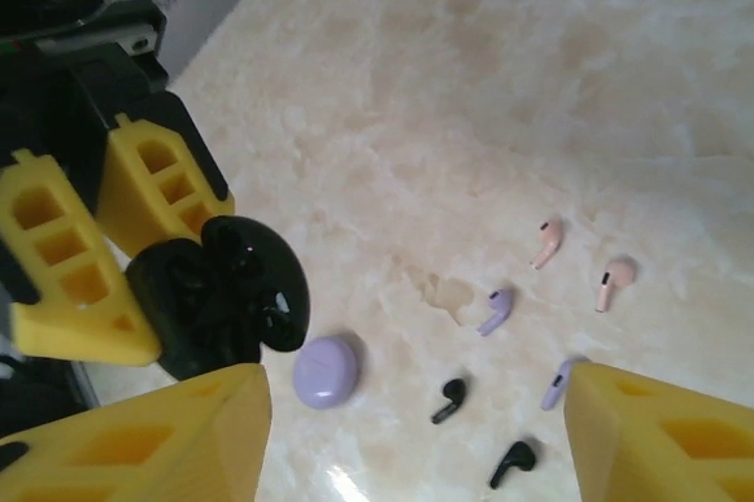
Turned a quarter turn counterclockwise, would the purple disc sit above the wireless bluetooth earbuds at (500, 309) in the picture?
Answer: no
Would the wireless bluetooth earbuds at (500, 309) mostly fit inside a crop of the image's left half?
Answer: no
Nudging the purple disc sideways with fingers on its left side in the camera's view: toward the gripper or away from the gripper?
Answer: toward the gripper
